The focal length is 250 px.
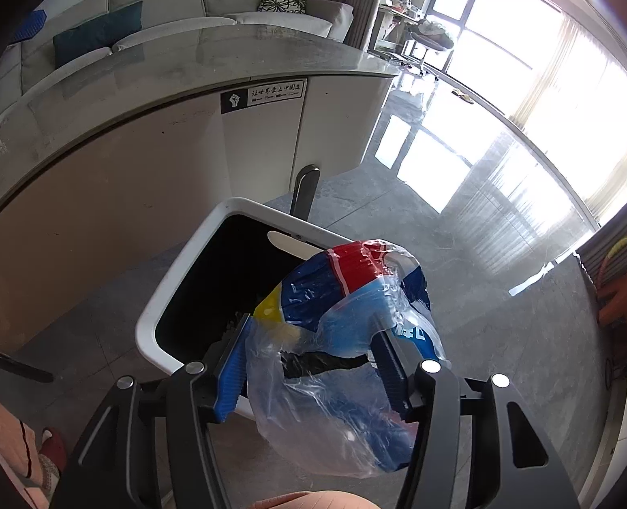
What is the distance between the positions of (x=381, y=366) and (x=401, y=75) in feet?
9.154

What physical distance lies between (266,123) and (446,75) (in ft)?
12.348

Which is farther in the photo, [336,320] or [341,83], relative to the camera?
[341,83]

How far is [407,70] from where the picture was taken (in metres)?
2.217

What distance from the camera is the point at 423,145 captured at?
1066 mm

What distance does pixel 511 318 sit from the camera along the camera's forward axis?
59.7 centimetres

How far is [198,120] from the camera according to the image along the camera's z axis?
0.223 meters

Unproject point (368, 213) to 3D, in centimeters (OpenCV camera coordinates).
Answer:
(16.0, -12.1, 71.2)

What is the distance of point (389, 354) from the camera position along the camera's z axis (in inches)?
3.24

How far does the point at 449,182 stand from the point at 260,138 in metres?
0.907

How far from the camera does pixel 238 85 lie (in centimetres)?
21.7

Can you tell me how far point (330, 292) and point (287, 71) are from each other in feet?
0.905

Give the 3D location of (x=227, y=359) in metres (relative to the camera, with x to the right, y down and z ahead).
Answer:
(-0.032, 0.038, 0.082)

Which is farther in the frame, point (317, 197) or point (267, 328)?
point (317, 197)

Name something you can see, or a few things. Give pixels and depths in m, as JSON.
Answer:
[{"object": "white trash bin", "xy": [160, 317], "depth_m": 0.194}, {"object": "metal handle", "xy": [304, 187], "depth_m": 0.455}]

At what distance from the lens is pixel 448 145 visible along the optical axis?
115.1 centimetres

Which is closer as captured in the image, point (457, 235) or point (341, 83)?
point (341, 83)

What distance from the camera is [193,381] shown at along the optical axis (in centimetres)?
6.6
